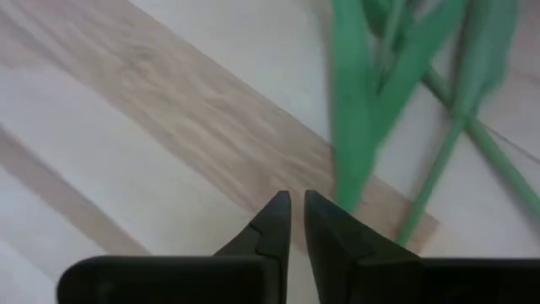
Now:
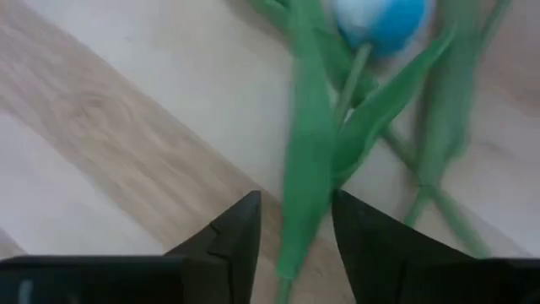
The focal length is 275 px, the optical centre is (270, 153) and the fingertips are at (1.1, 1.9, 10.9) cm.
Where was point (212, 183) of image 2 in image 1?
[259, 126]
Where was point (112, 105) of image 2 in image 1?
[161, 58]
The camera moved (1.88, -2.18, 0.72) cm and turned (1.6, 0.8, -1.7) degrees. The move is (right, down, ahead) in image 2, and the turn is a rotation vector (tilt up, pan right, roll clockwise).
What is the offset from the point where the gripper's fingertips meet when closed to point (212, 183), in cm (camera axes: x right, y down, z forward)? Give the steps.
In image 1: (259, 126)
Lens distortion: small
Without the rotation = (259, 126) rotated by (-1.6, -0.8, 1.7) degrees = (256, 133)
Disparity in y = 133 − 183 = -50 px
Pixels from centre = 133 − 153 = -20 px
Depth = (focal length × move down − pixels from centre × move ahead) / disparity = (275 × (-2.18) − (-20) × 0.72) / (-50) = (-599.5 − (-14.4)) / (-50) = -585.1 / (-50) = 11.7 cm
Right of the camera = (x − centre x) × depth / focal length = (212 − 270) × 11.7 / 275 = -2.5 cm
Down from the camera = (y − centre y) × depth / focal length = (183 − 153) × 11.7 / 275 = 1.3 cm
Offset = (right, down, depth) − fingertips = (-2.5, 1.3, 11.7) − (1.1, 1.9, 10.9) = (-3.6, -0.6, 0.8) cm
Would the fingertips close on that exact spot? maybe
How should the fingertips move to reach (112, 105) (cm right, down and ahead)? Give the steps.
In image 1: (161, 58)
Lens distortion: small
Without the rotation = (161, 58) rotated by (-1.6, -0.8, 1.7) degrees = (160, 63)
Disparity in x = 160 − 112 = 48 px
Pixels from centre = 160 − 270 = -110 px
Depth = (focal length × move right − pixels from centre × move ahead) / disparity = (275 × 1.88 − (-110) × 0.72) / 48 = (517 − (-79.2)) / 48 = 596.2 / 48 = 12.4 cm
Right of the camera = (x − centre x) × depth / focal length = (112 − 270) × 12.4 / 275 = -7.1 cm
Down from the camera = (y − centre y) × depth / focal length = (105 − 153) × 12.4 / 275 = -2.2 cm
Offset = (right, down, depth) − fingertips = (-7.1, -2.2, 12.4) − (1.1, 1.9, 10.9) = (-8.2, -4.1, 1.5) cm
Would the fingertips close on that exact spot? no
